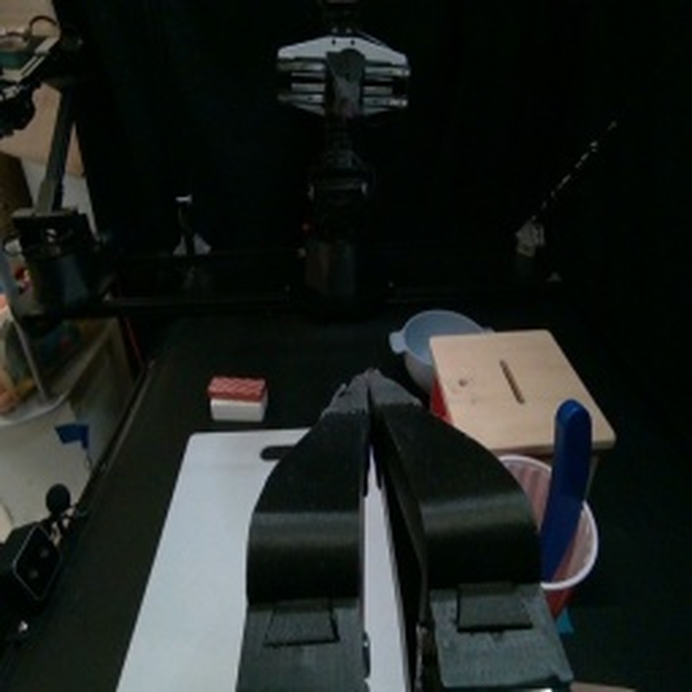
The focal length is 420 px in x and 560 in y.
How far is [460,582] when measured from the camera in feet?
0.233

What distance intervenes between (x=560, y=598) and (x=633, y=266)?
1.620 feet

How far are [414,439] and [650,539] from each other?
1.594 ft

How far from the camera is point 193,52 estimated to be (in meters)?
0.757

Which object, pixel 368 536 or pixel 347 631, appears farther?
pixel 368 536

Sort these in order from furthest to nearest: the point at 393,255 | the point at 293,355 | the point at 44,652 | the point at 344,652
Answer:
the point at 393,255, the point at 293,355, the point at 44,652, the point at 344,652

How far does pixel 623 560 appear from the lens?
42.9 cm

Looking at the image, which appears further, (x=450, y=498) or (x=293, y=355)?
(x=293, y=355)

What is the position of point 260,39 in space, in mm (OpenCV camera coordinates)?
(-159, -416, 758)

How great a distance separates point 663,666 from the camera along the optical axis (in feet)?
1.201

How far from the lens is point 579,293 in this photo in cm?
78.2

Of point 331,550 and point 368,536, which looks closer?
point 331,550

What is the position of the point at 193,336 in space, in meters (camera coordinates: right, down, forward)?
(-0.269, -0.013, 0.730)

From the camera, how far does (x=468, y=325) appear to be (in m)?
0.669

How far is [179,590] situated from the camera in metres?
0.411

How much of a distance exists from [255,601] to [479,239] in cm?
93.0

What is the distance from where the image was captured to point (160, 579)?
1.373ft

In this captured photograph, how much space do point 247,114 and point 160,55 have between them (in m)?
0.171

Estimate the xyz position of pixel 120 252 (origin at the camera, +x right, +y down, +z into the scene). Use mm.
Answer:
(-465, -143, 853)

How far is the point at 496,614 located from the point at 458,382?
0.378 meters

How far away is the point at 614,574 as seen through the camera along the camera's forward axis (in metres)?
0.419

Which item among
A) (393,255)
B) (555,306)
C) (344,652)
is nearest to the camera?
(344,652)

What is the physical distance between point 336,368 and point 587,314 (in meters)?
0.460
